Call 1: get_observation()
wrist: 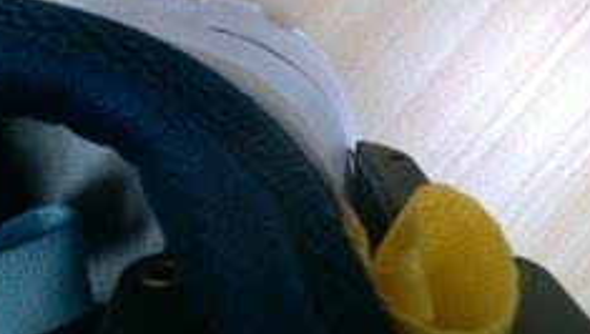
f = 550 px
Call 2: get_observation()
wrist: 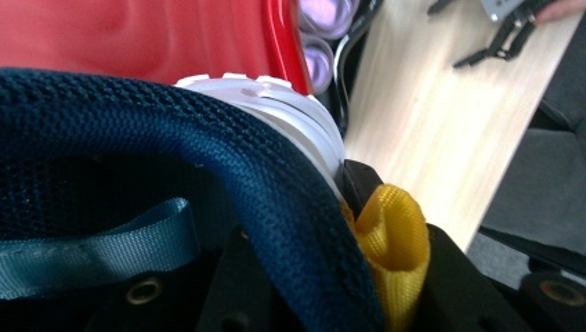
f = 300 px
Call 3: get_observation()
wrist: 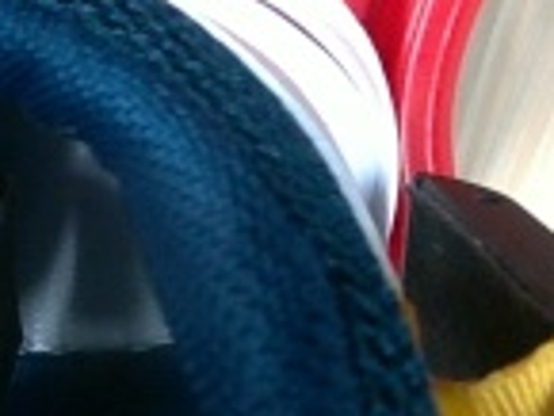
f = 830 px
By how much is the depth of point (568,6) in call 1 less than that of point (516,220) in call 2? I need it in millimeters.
360 millimetres.
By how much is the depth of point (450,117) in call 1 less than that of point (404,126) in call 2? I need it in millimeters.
301 millimetres.
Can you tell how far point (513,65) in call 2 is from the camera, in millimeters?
403 millimetres.
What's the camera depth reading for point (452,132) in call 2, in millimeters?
437 millimetres.
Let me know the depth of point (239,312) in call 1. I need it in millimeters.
59 millimetres.
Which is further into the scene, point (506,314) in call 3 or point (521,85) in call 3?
Point (521,85) in call 3.
